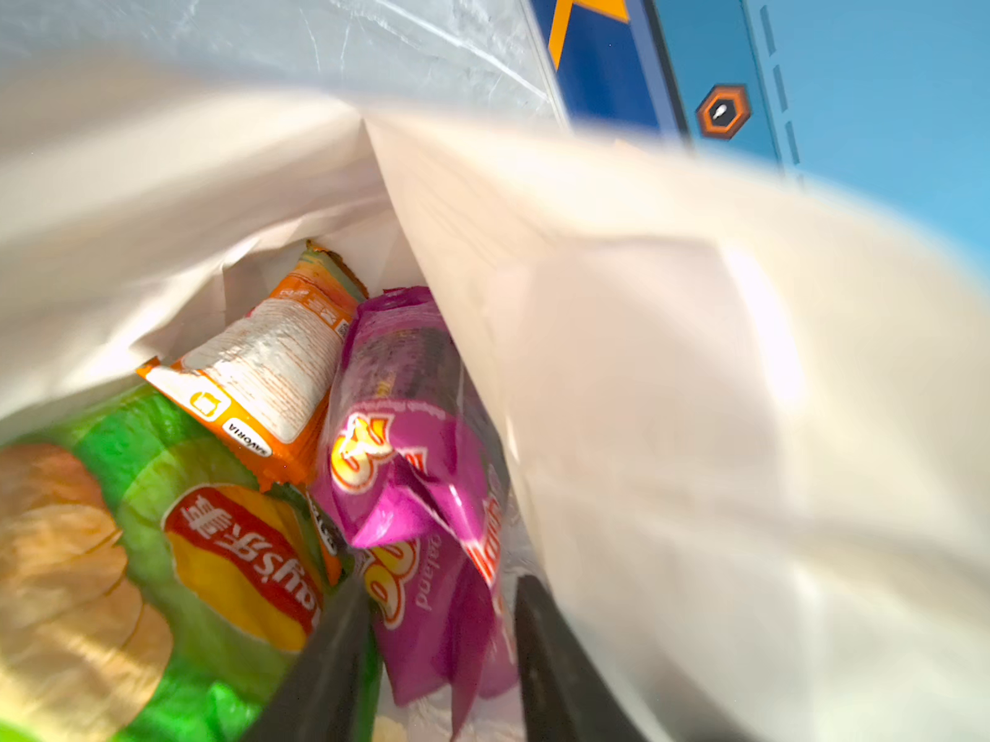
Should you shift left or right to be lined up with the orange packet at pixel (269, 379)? left
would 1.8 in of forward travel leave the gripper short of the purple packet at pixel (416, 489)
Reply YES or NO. NO
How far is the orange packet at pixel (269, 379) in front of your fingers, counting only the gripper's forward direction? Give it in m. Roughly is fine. about 0.07 m
